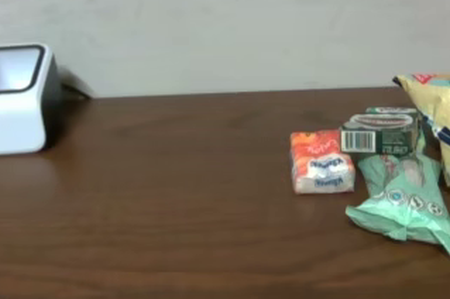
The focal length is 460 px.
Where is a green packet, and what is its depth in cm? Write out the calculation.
Pixel: (402, 213)
Edges: (350, 217), (440, 194)
Span in pixels = √((440 − 350)² + (217 − 194)²) = 93 px
Real span ≈ 7.1 cm
Depth = focal length × real span ÷ span in pixels = 460 × 7.1 ÷ 93 = 35.1 cm
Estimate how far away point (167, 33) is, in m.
0.57
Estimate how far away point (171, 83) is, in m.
0.60
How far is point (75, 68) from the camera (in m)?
0.59
